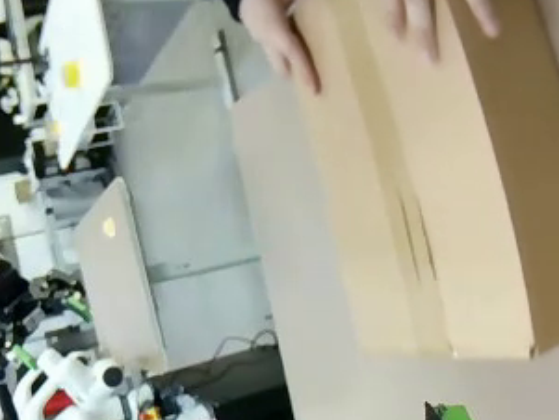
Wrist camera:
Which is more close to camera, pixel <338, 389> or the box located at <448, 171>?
box located at <448, 171>

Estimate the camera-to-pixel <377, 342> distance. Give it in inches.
25.3

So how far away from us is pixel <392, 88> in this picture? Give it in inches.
21.6

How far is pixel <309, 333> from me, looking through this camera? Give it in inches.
39.6

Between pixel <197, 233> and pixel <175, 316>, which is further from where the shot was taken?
pixel <175, 316>

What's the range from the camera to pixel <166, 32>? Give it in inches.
146.2

